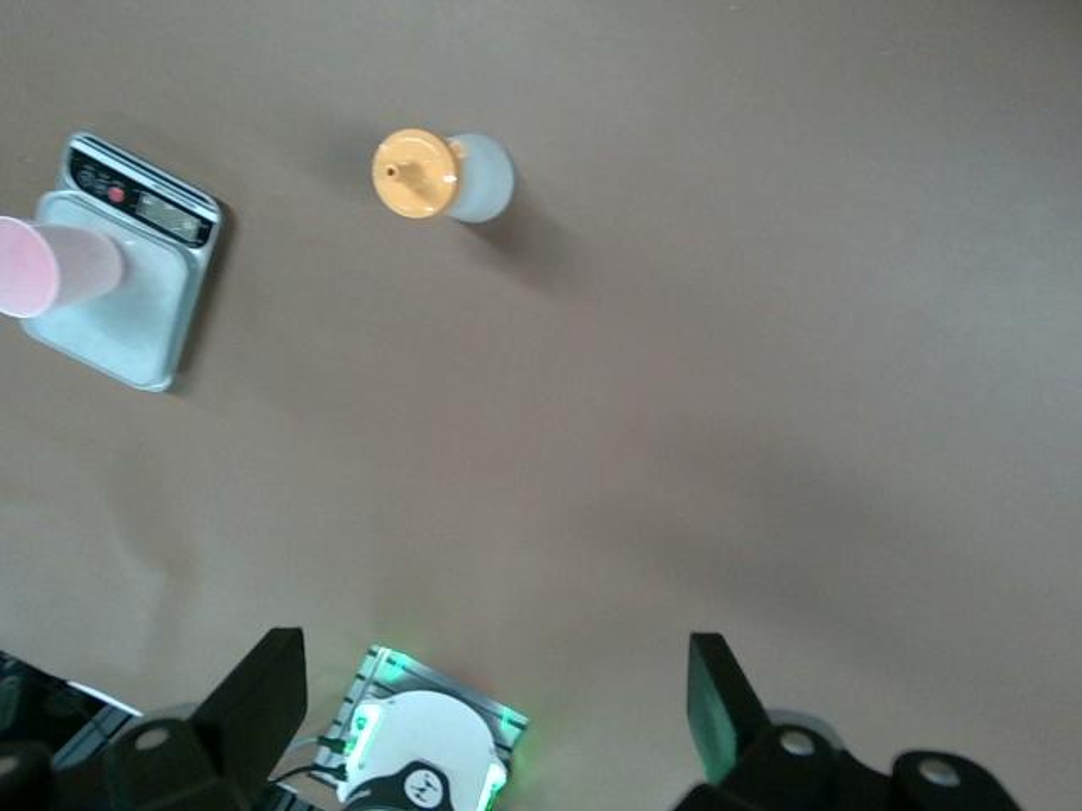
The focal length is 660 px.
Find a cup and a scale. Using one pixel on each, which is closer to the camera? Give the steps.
Cup: pixel (54, 266), depth: about 49.6 cm
Scale: pixel (129, 333), depth: about 60.0 cm
Depths: 49.6 < 60.0
Closer to the camera: cup
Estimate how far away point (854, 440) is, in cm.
58.3
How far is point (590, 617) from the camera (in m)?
0.677
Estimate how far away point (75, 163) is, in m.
0.571
